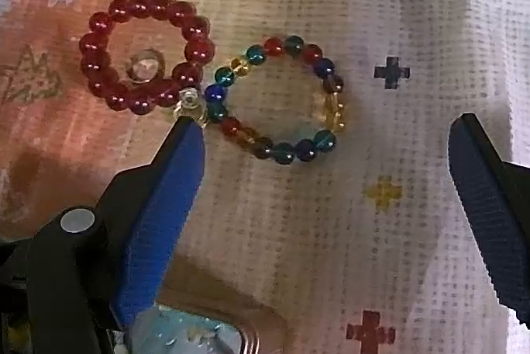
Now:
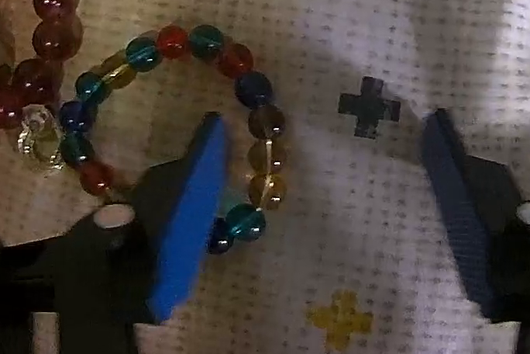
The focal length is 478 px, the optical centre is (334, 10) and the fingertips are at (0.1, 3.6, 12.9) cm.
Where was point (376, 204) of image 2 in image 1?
[399, 123]
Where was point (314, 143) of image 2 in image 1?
[362, 93]
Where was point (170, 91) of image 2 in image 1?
[273, 74]
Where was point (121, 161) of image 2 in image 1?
[245, 116]
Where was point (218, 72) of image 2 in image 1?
[302, 61]
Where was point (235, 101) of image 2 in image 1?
[314, 75]
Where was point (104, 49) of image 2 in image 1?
[230, 55]
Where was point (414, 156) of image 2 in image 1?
[422, 95]
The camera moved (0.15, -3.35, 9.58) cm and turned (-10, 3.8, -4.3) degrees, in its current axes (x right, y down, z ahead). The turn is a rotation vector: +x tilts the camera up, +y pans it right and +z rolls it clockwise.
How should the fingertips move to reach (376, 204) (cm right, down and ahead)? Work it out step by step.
Same point in image 1: (399, 123)
Lens distortion: large, but it mostly cancels out here
Corrected for the turn = (399, 123) rotated by (10, -3.8, 4.3) degrees = (360, 40)
Shift in y = 40 − 204 = -164 px
Pixels from centre = 40 − 10 = 30 px
Depth = (focal length × move down − pixels from centre × move ahead) ÷ shift = (478 × (-3.35) − 30 × 9.58) ÷ (-164) = (-1601.3 − 287.4) ÷ (-164) = -1888.7 ÷ (-164) = 11.5 cm
Right of the camera ≈ 1.1 cm
Down from the camera ≈ 5.0 cm
Offset = (right, down, depth) − fingertips = (1.1, 5.0, 11.5) − (0.1, 3.6, 12.9) = (1.0, 1.4, -1.4) cm
Between the fingers? yes
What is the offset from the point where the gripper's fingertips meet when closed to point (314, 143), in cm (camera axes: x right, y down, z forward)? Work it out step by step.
Same point in image 1: (362, 93)
Lens distortion: small
Corrected for the turn = (362, 93) rotated by (10, -3.8, 4.3) degrees = (327, 9)
Shift in y = 9 − 143 = -134 px
Pixels from centre = 9 − 10 = -1 px
Depth = (focal length × move down − pixels from centre × move ahead) ÷ shift = (478 × (-3.35) − (-1) × 9.58) ÷ (-134) = (-1601.3 − (-9.58)) ÷ (-134) = -1591.72 ÷ (-134) = 11.9 cm
Right of the camera = (x − centre x) × depth ÷ focal length = (314 − 334) × 11.9 ÷ 478 = -0.5 cm
Down from the camera = (y − centre y) × depth ÷ focal length = (143 − 10) × 11.9 ÷ 478 = 3.3 cm
Offset = (right, down, depth) − fingertips = (-0.5, 3.3, 11.9) − (0.1, 3.6, 12.9) = (-0.6, -0.3, -1.0) cm
Between the fingers? yes
